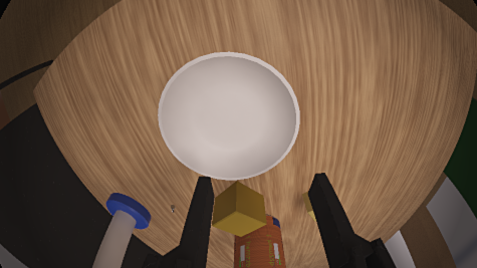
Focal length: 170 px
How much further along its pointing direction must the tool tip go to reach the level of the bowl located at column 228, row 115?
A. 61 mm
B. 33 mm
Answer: A
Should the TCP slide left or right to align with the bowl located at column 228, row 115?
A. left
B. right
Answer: A
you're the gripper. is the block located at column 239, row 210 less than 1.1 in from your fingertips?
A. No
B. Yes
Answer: A
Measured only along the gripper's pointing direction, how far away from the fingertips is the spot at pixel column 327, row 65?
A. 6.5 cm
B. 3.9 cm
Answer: A
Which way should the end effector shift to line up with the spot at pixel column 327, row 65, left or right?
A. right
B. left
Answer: A
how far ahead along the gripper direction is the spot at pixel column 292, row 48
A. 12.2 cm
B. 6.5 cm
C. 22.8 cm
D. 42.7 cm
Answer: B
